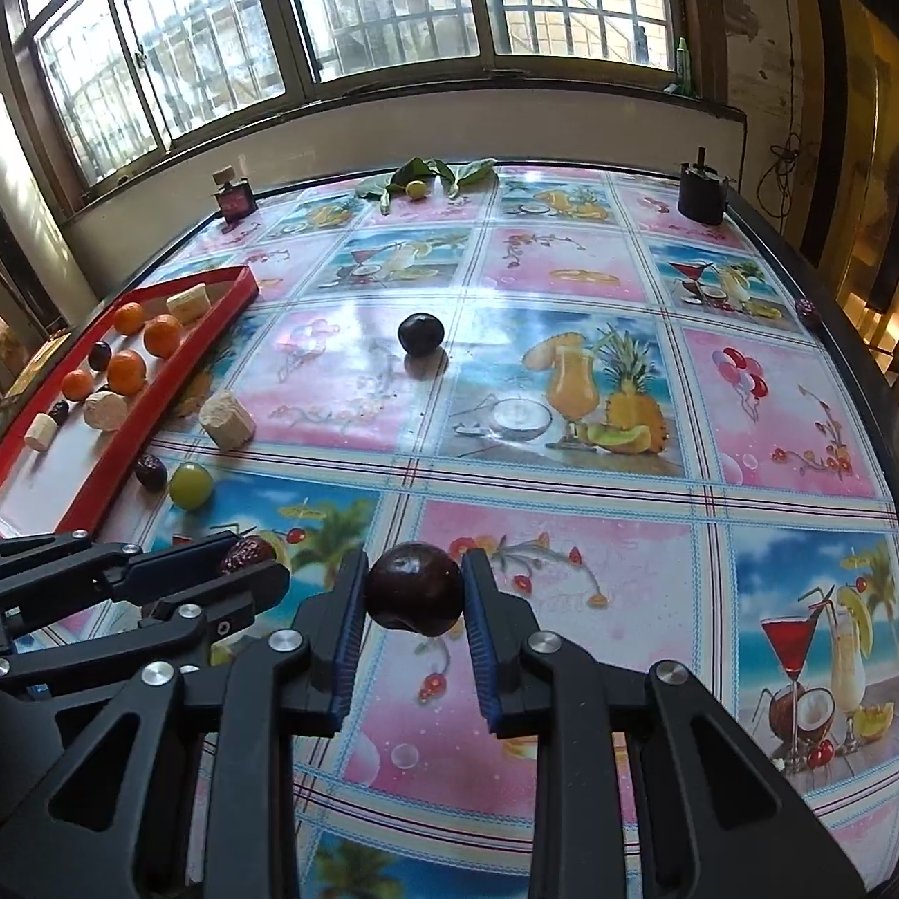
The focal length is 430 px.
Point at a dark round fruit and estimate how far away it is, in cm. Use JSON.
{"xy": [414, 588], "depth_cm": 10.4}
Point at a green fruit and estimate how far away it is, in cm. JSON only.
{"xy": [191, 485], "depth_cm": 20.2}
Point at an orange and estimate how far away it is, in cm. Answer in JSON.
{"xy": [164, 329], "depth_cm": 29.2}
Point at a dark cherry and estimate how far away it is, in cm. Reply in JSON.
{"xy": [149, 469], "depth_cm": 21.5}
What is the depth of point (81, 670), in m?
0.067
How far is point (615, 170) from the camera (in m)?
0.435
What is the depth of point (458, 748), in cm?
12.2
